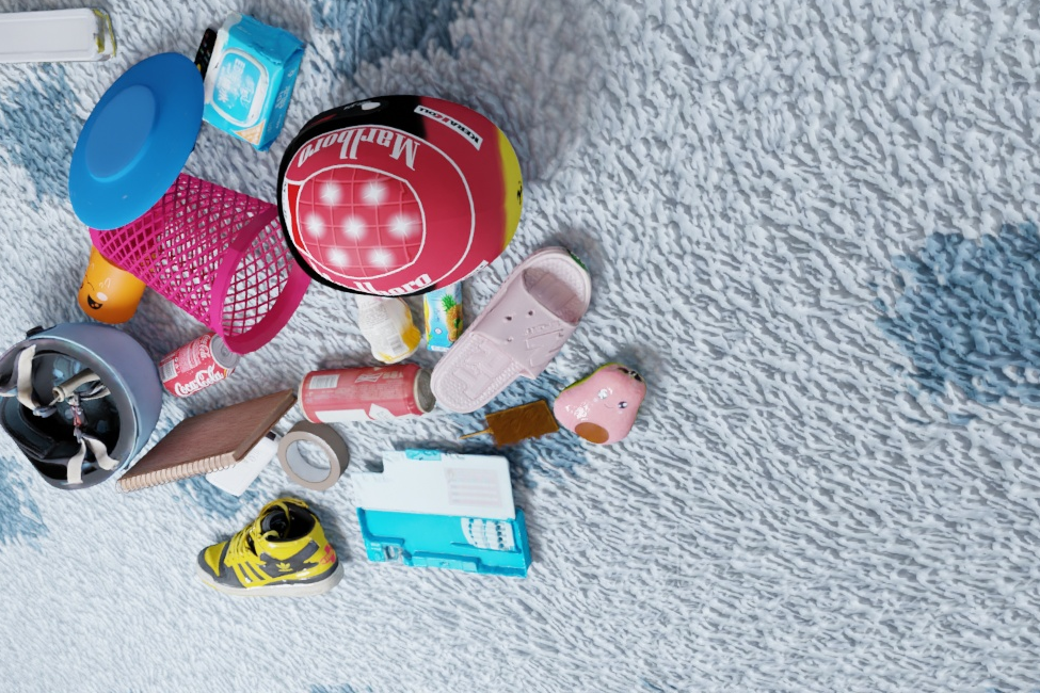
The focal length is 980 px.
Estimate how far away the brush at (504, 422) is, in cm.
118.0
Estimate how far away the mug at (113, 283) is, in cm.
129.3
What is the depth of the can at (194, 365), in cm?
130.1
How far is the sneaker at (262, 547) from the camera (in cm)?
139.2
